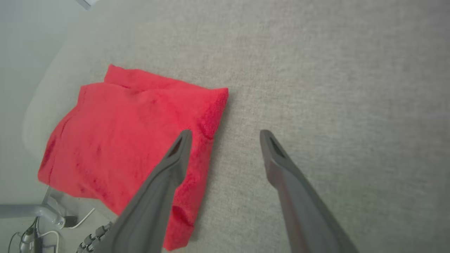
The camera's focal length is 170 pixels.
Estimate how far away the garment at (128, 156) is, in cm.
18.5
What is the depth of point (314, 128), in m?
0.130
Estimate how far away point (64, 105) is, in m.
0.297
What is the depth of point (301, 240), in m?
0.057
